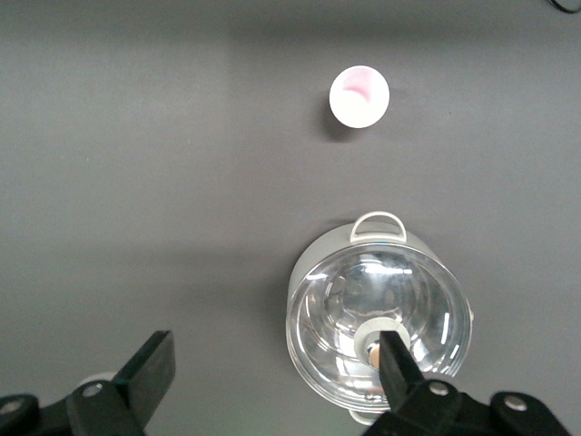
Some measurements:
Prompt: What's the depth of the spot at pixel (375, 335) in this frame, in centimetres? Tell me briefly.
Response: The spot at pixel (375, 335) has a depth from the camera of 41 centimetres.

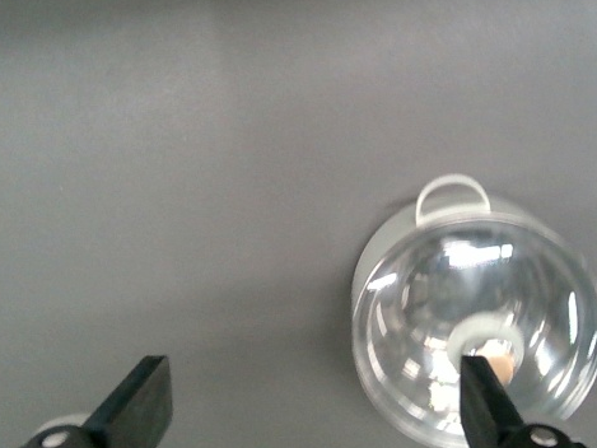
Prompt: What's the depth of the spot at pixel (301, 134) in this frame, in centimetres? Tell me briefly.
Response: The spot at pixel (301, 134) has a depth from the camera of 58 centimetres.

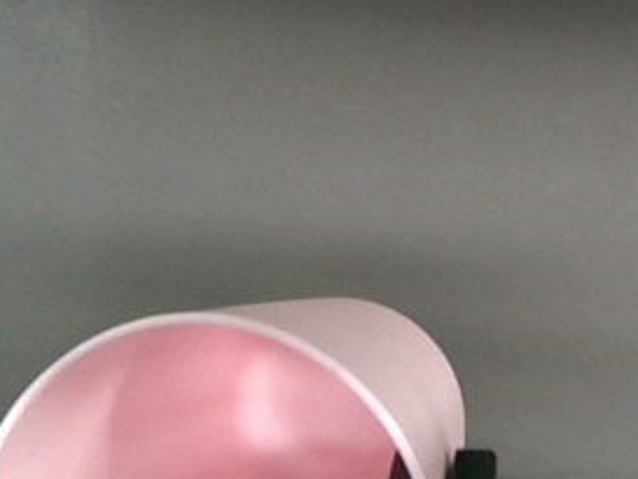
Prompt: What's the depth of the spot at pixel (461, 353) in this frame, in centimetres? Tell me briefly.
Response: The spot at pixel (461, 353) has a depth from the camera of 54 centimetres.

